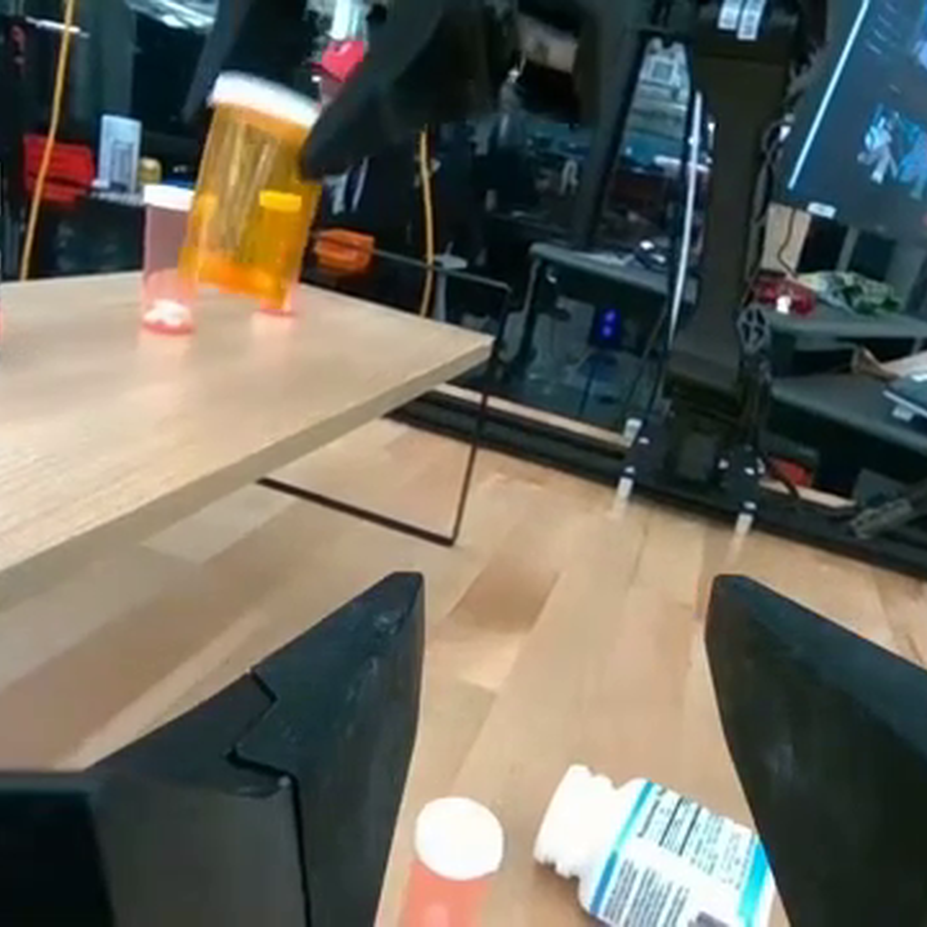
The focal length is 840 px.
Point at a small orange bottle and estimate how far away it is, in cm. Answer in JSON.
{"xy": [454, 833], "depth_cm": 25.0}
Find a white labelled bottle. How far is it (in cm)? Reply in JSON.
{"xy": [668, 861], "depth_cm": 29.1}
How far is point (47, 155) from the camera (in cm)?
197.2
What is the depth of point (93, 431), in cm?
25.6
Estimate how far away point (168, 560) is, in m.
0.478
